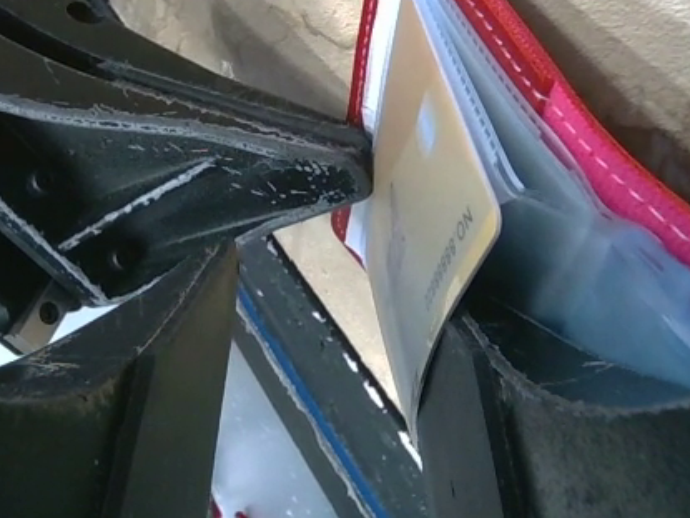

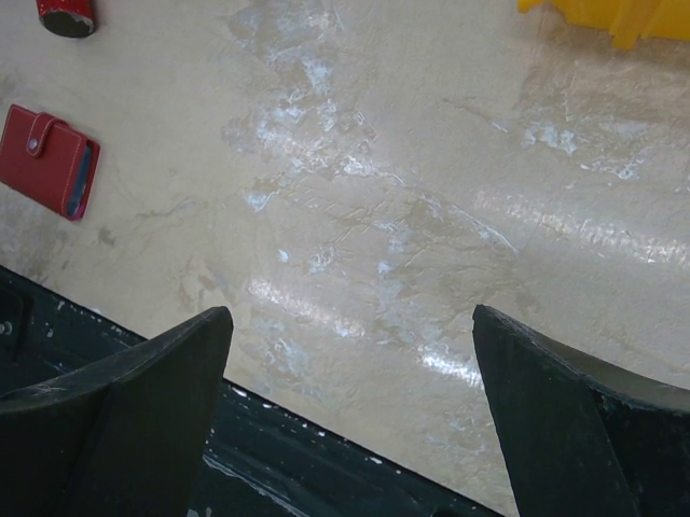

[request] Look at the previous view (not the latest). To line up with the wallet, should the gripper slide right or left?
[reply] right
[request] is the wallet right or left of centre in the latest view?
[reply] left
